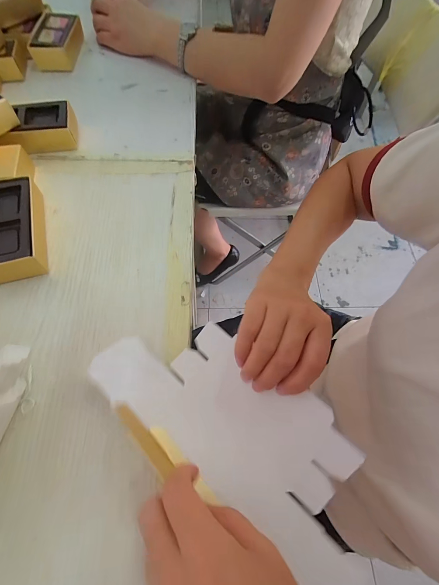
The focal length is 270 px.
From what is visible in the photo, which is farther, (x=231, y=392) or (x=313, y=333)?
(x=231, y=392)

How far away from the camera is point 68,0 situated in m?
0.68

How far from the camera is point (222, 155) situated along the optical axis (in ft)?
2.20

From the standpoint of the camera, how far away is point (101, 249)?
1.028 feet

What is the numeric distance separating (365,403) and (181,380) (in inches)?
7.36

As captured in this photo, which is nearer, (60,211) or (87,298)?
(87,298)

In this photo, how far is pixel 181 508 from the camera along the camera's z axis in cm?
15.2

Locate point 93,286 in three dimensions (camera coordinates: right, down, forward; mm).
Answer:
(-133, -5, 287)

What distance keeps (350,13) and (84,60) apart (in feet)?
1.45

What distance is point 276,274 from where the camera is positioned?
268 mm

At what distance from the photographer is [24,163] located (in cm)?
35.0

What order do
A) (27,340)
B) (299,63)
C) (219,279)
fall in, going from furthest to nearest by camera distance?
(219,279) → (299,63) → (27,340)

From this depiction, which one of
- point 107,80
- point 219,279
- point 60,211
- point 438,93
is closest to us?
point 60,211

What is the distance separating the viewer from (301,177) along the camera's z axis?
0.68 metres

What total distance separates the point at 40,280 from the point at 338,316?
41.1cm

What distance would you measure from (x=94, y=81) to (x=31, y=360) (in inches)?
17.68

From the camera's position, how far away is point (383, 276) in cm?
115.2

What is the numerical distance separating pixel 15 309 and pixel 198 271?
80.7 cm

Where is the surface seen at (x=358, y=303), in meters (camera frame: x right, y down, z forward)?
(0.562, 0.049, 1.114)

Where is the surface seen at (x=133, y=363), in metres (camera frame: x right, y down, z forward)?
(-0.077, 0.065, 0.240)

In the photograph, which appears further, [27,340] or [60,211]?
[60,211]

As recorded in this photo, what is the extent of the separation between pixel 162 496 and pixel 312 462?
0.360 ft

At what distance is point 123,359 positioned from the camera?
24.0cm
